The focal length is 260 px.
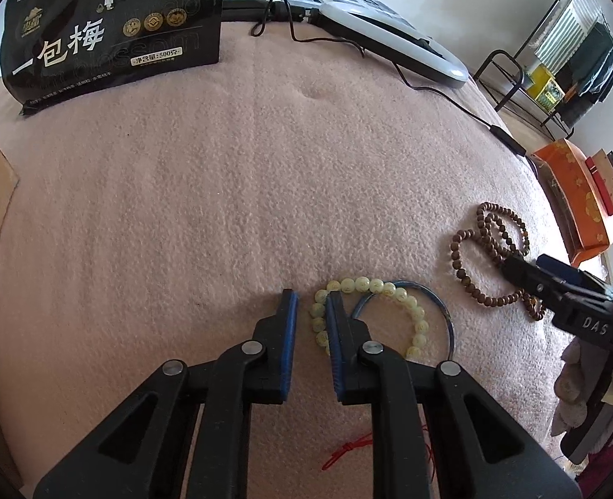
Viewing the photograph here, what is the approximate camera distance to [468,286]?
0.14 m

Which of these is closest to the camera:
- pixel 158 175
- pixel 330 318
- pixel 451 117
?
pixel 330 318

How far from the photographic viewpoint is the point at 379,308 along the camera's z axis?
5.04 inches

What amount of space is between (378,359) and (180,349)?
0.08 meters

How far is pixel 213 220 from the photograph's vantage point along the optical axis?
0.406 feet

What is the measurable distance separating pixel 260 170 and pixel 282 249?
0.05 m

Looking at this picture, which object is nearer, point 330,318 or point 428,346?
point 330,318

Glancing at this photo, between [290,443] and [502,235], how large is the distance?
220 millimetres

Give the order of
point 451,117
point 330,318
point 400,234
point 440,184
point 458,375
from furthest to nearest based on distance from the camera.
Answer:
1. point 451,117
2. point 440,184
3. point 400,234
4. point 330,318
5. point 458,375

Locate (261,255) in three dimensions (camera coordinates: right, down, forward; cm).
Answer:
(-2.2, 0.3, 12.4)

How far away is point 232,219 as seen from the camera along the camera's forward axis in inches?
4.99

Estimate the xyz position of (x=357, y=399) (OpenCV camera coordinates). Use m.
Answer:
(0.015, 0.045, 0.067)

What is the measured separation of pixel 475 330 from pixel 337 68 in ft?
0.86

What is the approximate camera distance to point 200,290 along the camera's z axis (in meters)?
0.11

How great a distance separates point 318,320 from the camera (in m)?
0.12

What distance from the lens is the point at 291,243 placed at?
0.13 meters

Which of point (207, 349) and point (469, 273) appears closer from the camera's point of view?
point (207, 349)

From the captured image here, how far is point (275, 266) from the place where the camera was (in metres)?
0.12

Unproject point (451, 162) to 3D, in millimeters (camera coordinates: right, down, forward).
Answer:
(129, -75, 193)

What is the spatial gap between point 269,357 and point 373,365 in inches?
1.32

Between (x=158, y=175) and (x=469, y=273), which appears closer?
(x=158, y=175)

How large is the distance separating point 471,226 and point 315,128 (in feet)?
0.46

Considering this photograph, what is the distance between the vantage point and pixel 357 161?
163 mm
